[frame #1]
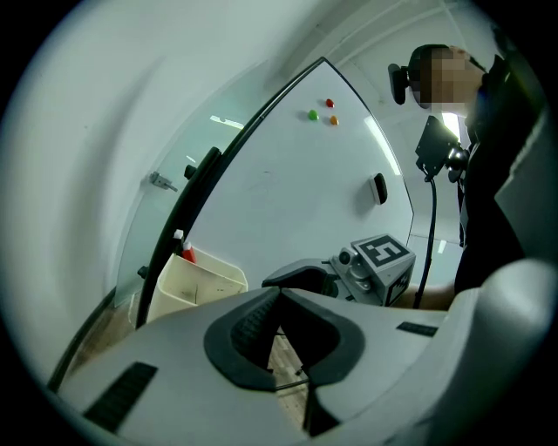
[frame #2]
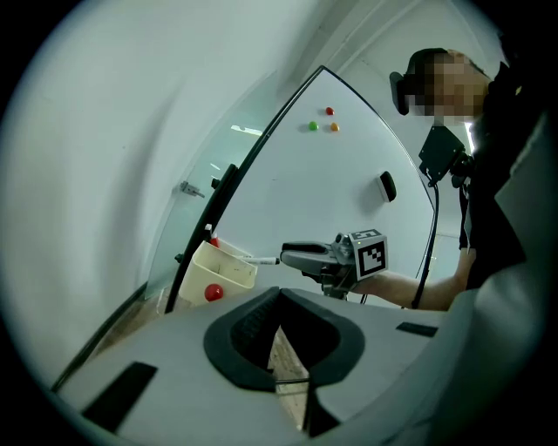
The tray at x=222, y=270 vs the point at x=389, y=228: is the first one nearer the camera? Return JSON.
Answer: {"estimate": true}
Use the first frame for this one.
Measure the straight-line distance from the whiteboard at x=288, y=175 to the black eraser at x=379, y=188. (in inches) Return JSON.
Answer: {"estimate_in": 13.8}
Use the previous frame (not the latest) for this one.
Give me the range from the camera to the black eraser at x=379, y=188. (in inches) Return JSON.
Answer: {"estimate_in": 15.1}
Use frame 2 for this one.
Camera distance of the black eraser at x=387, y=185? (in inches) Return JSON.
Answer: {"estimate_in": 14.8}
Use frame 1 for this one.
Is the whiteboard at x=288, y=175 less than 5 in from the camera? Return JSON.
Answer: {"estimate": false}
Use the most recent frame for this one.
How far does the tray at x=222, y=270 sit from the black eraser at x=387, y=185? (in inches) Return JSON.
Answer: {"estimate_in": 22.1}
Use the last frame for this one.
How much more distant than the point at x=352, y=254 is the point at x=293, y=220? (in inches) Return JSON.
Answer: {"estimate_in": 4.6}
